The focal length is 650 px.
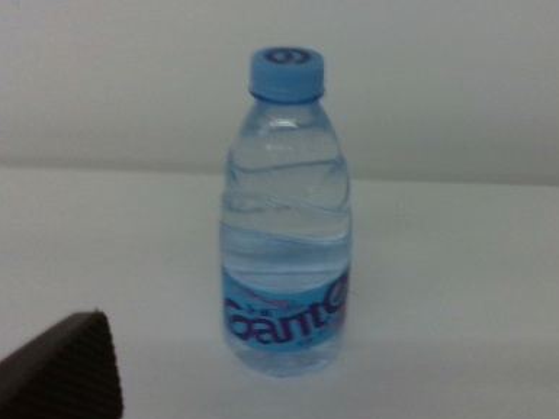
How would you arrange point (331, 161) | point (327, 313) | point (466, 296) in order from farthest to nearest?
point (466, 296)
point (327, 313)
point (331, 161)

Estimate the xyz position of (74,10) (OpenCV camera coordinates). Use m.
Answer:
(-0.155, -0.151, 0.513)

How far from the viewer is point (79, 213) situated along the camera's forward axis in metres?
0.472

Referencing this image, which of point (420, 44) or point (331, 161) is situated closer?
point (331, 161)

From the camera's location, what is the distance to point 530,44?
1.665ft

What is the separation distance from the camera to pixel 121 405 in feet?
0.425

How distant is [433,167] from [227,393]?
31.4 cm

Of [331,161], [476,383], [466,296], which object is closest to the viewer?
[331,161]

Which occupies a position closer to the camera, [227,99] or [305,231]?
[305,231]

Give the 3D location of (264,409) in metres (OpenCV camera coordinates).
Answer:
(-0.007, 0.097, 0.321)

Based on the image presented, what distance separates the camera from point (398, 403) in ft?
1.061

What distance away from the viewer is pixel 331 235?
0.957 feet

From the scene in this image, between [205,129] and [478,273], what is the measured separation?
26.1 centimetres

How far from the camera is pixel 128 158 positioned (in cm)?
57.5

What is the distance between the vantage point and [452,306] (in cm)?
38.5

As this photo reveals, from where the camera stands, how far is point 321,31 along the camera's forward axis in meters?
0.509

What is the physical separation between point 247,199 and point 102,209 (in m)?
0.222

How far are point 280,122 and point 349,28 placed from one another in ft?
0.889

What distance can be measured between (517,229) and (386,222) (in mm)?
94

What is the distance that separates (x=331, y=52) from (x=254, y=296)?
0.911 ft

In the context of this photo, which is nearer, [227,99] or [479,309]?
[479,309]

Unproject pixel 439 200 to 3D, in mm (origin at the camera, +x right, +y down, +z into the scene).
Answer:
(122, -7, 492)

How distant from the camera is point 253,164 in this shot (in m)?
0.277
